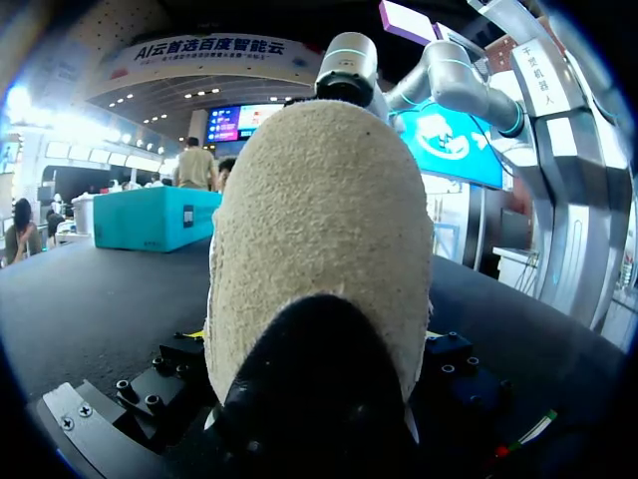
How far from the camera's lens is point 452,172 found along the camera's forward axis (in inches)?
52.69

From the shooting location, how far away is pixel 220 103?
5866mm

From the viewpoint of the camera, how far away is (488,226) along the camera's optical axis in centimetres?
150.8

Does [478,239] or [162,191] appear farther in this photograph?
[478,239]

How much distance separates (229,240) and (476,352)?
0.185 meters

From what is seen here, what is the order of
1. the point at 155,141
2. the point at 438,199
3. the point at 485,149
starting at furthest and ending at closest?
the point at 155,141 > the point at 438,199 > the point at 485,149

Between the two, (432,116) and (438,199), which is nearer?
(432,116)

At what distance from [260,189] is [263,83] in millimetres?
8407

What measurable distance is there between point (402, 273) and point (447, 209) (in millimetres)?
3692

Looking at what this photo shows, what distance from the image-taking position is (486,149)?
1.258m

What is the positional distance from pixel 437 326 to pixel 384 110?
1.222ft

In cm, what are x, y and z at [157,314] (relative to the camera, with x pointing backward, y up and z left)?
(-14.8, -6.6, 15.1)

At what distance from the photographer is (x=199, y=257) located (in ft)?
1.151

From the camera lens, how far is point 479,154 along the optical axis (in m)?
1.280

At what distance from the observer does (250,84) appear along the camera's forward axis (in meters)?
5.691

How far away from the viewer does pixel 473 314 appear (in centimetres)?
17.8

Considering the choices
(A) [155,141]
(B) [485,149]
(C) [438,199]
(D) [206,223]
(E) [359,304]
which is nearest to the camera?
(E) [359,304]

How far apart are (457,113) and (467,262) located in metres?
1.405

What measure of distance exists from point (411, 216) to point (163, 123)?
8635 mm

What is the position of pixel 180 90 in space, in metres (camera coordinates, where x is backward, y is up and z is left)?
(-4.646, 5.317, 4.716)

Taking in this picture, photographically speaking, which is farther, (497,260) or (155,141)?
(155,141)

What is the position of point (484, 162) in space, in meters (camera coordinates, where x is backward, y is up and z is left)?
(-1.285, 0.706, -1.439)

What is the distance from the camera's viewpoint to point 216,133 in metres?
6.254
